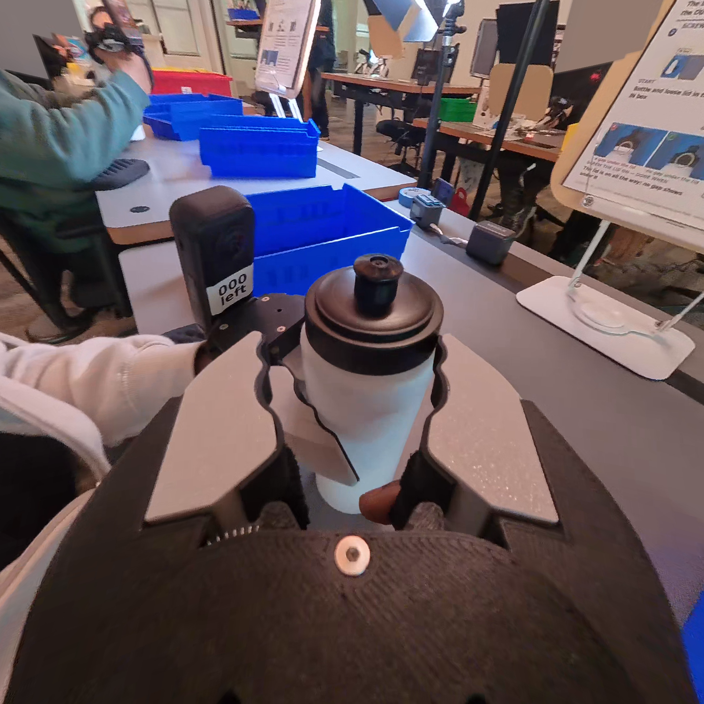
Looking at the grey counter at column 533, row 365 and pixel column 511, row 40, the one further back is pixel column 511, row 40.
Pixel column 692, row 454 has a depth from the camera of 32 cm.
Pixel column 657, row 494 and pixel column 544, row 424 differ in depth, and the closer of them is pixel column 544, row 424.
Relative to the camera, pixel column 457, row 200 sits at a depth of 214 cm.
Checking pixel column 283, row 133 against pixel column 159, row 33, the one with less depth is pixel column 283, row 133.
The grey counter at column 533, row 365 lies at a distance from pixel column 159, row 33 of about 744 cm.
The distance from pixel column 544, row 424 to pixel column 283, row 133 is 86 cm.
